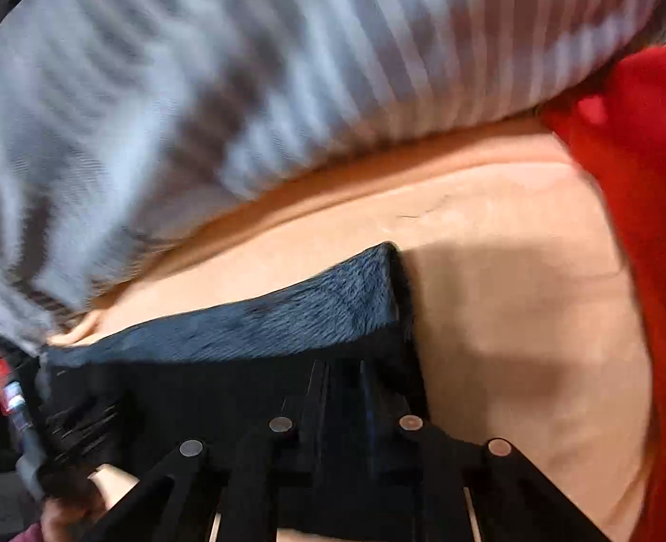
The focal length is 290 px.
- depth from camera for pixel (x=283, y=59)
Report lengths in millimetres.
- It's about 93 mm away.
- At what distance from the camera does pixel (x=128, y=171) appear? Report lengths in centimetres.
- Depth: 12.5 cm.
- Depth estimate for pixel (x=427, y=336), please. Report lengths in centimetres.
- About 13.7 cm.
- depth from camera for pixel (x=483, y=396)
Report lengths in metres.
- About 0.119 m from the camera.
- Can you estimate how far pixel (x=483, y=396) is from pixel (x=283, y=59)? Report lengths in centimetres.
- approx 17.3 cm
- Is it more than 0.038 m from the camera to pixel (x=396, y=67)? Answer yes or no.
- yes
